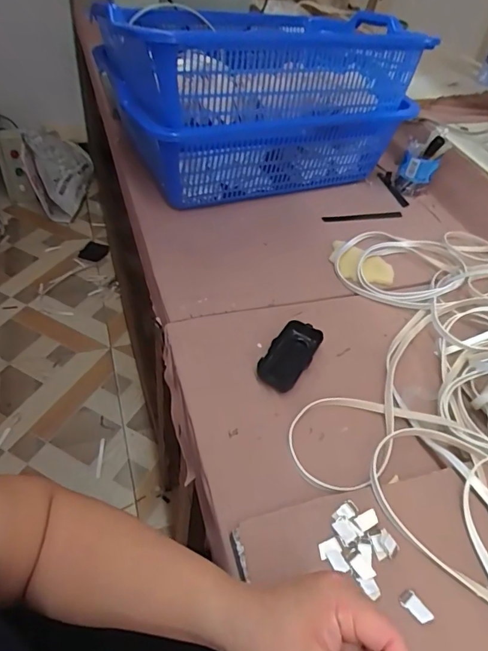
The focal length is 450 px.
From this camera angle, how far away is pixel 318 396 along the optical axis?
55.5 centimetres

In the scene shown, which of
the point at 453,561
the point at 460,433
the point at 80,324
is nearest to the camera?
the point at 453,561

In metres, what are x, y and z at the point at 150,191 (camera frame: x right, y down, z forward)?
(-0.168, -0.243, 0.812)

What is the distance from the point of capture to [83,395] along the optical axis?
1.299 meters

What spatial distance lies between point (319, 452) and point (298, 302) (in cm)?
24.8

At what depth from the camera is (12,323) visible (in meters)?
1.415

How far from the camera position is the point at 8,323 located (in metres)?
1.408

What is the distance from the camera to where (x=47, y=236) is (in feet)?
5.696

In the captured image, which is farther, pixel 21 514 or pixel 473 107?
pixel 473 107

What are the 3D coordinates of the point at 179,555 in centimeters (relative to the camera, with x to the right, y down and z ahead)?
(-4.7, 16.9, 33.0)

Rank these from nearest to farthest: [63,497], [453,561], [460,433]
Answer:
[63,497] < [453,561] < [460,433]

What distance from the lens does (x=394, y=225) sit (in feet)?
2.817

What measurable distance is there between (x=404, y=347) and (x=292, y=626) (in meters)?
0.433

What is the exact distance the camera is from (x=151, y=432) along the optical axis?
1.240 metres

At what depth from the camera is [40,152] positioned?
1.778 metres

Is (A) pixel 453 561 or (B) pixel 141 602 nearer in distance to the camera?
(B) pixel 141 602

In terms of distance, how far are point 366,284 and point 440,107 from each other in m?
0.695

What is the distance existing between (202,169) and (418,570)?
2.044 feet

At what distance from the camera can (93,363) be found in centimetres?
138.2

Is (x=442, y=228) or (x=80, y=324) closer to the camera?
(x=442, y=228)

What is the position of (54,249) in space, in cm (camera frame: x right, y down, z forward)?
(-71.4, -28.7, 169.1)

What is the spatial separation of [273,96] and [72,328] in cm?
104.0

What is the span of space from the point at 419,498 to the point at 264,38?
628 millimetres
